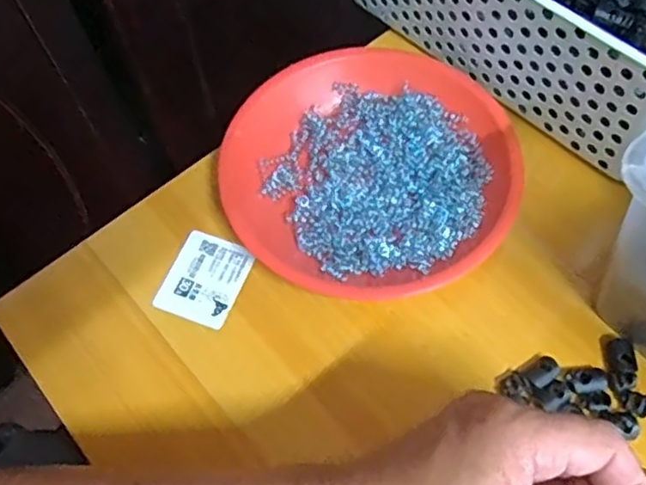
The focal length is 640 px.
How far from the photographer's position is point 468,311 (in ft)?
1.326

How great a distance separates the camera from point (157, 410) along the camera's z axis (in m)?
0.375

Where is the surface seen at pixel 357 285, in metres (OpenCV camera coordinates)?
(0.021, 0.026, 0.387)

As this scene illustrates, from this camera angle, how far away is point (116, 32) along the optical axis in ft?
1.954

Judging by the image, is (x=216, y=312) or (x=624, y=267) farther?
(x=216, y=312)

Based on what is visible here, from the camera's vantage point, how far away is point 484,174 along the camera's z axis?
423mm

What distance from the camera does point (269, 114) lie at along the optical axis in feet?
1.486

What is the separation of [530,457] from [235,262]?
0.759 ft

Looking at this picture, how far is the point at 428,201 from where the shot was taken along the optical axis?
41.5cm

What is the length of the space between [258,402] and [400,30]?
0.305m

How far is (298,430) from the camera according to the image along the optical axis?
37.2cm

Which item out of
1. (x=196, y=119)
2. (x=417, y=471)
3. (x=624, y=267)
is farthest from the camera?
(x=196, y=119)

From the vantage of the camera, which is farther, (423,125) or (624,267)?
(423,125)

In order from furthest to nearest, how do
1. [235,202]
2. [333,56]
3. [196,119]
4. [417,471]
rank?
[196,119] > [333,56] > [235,202] > [417,471]

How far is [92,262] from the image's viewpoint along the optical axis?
1.389 ft

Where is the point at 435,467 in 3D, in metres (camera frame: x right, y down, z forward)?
(0.044, 0.088, 0.249)

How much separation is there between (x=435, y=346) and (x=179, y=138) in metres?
0.425

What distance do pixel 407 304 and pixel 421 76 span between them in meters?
0.173

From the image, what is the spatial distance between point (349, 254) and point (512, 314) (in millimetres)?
110

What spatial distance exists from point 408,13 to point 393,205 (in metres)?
0.162

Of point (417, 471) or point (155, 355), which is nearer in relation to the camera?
point (417, 471)

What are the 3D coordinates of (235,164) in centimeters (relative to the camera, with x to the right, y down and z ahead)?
(-5.9, -5.3, 43.1)

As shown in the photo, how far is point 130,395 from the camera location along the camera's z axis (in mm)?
378
